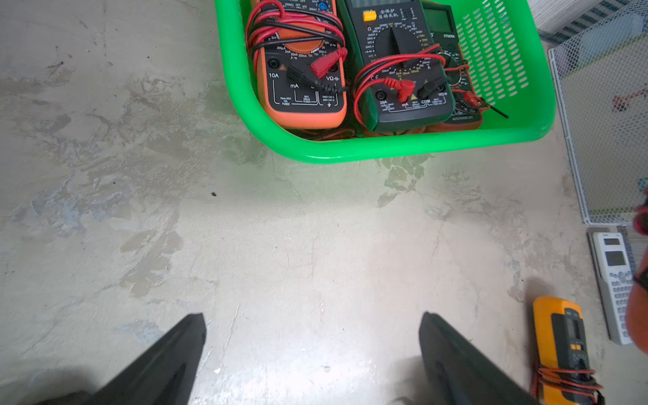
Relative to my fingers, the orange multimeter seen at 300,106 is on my left.
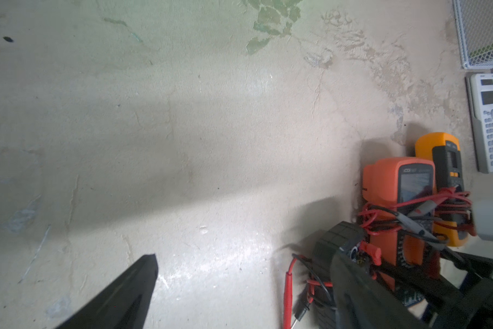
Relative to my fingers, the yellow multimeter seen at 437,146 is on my right.
